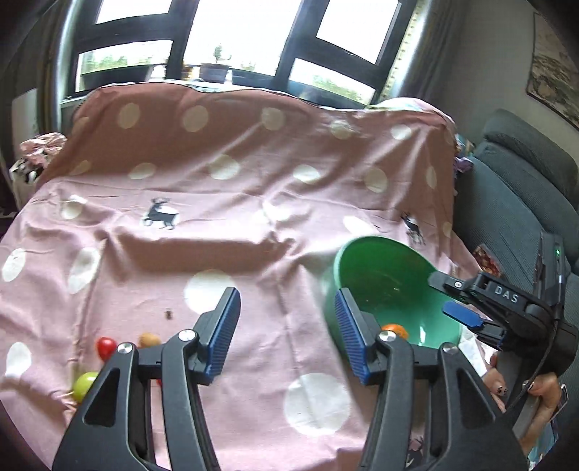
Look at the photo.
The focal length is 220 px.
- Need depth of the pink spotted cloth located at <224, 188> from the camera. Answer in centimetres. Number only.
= 42.6
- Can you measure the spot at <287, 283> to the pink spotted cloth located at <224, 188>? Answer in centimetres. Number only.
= 25.0
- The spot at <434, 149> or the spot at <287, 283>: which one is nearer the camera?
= spot at <287, 283>
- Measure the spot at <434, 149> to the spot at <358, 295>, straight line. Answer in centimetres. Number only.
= 53.6
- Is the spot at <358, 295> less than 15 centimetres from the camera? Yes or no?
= No.
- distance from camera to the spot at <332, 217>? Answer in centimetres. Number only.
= 46.2
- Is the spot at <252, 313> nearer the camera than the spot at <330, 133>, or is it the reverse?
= spot at <252, 313>
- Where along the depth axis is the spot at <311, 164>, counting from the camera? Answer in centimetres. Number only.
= 54.2
